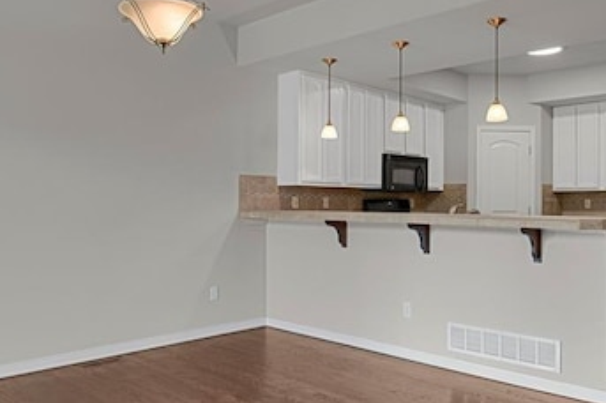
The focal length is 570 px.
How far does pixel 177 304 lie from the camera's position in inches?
189

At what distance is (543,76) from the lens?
21.3 ft

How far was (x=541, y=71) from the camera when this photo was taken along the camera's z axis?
640cm

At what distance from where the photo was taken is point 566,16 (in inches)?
137

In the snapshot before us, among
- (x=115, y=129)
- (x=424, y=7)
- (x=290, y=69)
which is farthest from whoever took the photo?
(x=290, y=69)

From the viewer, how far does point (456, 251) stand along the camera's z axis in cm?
388

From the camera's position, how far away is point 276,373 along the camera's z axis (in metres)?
3.86

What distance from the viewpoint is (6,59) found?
12.9 feet

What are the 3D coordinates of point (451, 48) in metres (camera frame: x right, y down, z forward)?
(1.17, -1.20, 4.36)

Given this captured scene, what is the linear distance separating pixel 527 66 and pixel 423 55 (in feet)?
7.06

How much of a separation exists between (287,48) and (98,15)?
1.42 meters

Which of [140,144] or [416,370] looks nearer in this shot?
[416,370]

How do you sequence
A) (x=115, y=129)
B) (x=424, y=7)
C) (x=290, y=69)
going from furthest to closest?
1. (x=290, y=69)
2. (x=115, y=129)
3. (x=424, y=7)

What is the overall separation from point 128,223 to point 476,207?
419 cm

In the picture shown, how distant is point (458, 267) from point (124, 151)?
2.64m

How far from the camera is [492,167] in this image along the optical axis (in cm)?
679

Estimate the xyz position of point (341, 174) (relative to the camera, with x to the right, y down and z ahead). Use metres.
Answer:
(0.41, -0.28, 5.82)

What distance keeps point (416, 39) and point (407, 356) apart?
2.33 m

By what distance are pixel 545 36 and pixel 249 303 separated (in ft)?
11.0

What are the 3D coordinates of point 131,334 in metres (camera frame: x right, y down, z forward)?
(-1.31, 1.03, 4.54)

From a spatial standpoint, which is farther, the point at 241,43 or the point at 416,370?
the point at 241,43

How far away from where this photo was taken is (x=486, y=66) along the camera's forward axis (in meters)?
6.27
